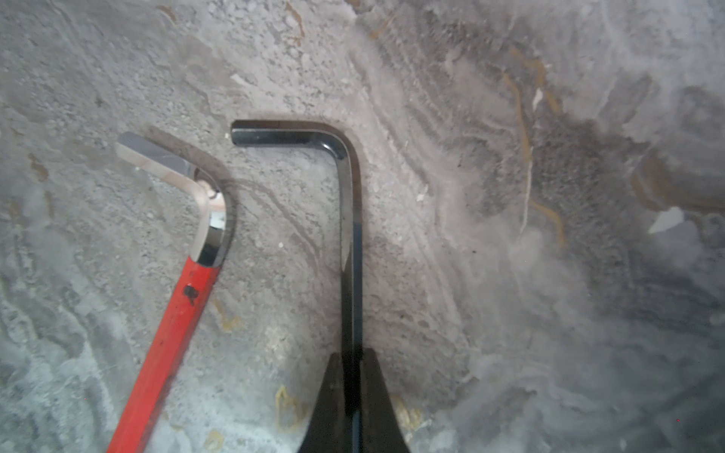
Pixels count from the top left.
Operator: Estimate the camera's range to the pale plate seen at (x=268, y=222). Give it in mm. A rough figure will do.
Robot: This image doesn't seem to have a pale plate in it.
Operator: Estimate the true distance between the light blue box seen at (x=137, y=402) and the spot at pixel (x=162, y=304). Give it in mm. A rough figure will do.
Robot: This image doesn't seem to have a light blue box in it.
